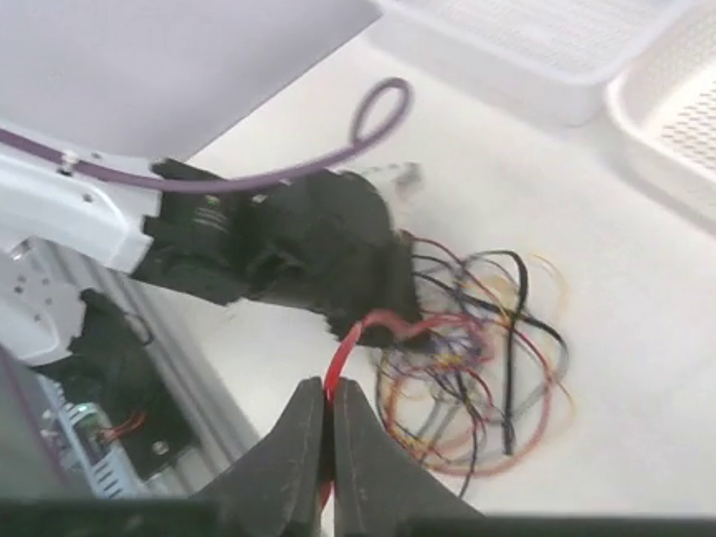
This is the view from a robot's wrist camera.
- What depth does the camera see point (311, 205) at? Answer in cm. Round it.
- 43 cm.
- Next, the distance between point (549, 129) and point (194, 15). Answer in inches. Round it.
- 18 in.
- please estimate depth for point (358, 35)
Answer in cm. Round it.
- 90 cm.
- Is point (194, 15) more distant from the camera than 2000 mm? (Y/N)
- N.
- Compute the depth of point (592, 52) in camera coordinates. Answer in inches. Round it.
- 30 in.
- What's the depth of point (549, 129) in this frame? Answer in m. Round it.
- 0.73 m.
